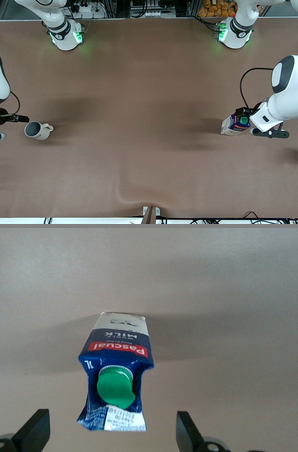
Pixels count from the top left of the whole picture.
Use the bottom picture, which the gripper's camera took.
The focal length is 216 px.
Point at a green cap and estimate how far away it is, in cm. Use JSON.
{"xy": [114, 386], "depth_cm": 17.9}
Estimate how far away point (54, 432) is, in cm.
44.0
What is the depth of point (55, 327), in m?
0.368
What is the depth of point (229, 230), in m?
0.320
